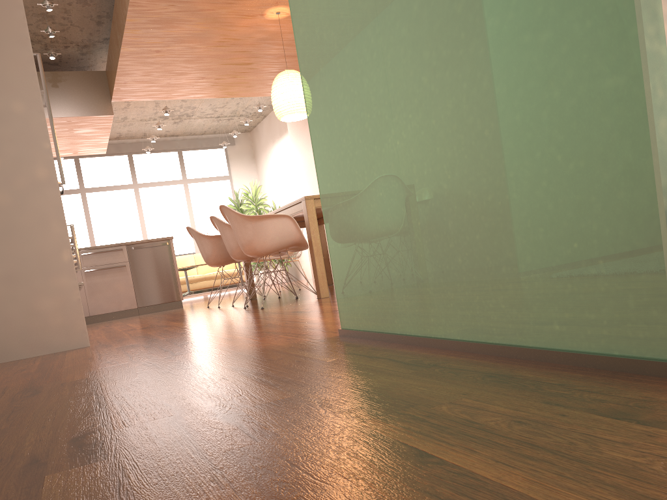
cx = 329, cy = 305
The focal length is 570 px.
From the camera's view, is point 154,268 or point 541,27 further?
point 154,268

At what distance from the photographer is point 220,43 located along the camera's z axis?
6.24 meters

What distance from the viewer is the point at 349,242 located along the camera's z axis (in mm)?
1958

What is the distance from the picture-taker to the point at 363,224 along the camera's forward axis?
1.85m

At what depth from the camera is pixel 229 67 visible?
698 centimetres

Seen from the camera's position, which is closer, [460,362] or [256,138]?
[460,362]

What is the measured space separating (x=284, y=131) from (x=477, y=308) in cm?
1023

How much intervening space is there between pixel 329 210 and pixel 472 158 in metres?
0.81

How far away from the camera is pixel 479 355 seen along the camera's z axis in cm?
139

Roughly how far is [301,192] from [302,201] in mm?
4540

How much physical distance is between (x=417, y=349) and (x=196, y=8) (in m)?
4.94

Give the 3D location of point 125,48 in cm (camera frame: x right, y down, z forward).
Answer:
(-211, -267, 596)

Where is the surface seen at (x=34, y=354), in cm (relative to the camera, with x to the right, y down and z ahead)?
(-175, 29, 342)

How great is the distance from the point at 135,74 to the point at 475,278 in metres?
6.50

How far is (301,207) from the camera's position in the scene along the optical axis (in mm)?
4615

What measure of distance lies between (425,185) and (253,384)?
0.68m

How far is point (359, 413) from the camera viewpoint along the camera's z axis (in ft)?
3.43

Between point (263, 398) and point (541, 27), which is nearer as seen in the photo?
point (541, 27)

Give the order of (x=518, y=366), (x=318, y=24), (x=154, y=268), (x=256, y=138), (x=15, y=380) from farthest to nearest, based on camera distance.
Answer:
(x=256, y=138) → (x=154, y=268) → (x=15, y=380) → (x=318, y=24) → (x=518, y=366)

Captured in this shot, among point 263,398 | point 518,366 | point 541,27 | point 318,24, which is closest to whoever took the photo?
point 541,27

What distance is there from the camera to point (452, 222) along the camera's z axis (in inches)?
56.2

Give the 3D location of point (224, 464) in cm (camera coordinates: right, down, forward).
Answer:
(-16, 24, 88)

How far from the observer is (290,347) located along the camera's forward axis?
2047 millimetres
